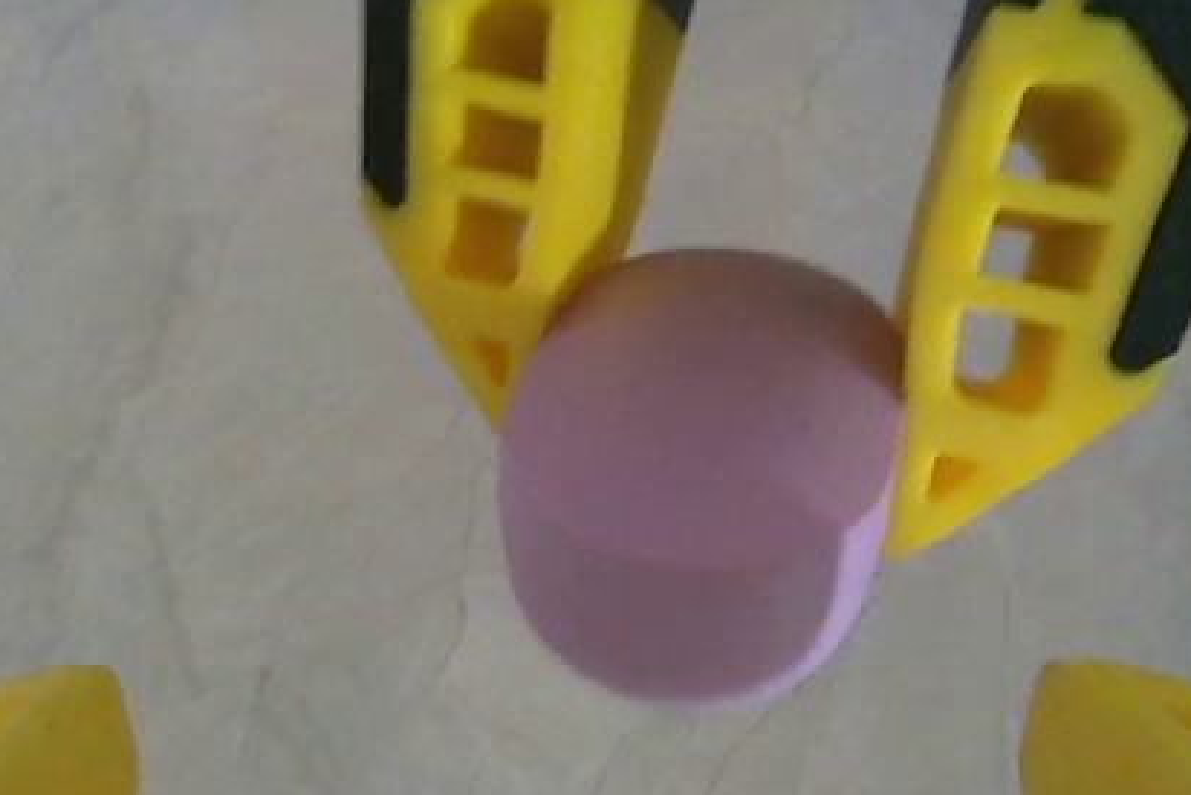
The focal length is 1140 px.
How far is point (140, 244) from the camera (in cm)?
42.4
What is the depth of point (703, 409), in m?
0.114
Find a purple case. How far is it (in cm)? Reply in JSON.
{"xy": [701, 469], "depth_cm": 10.8}
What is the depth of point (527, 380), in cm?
12.0
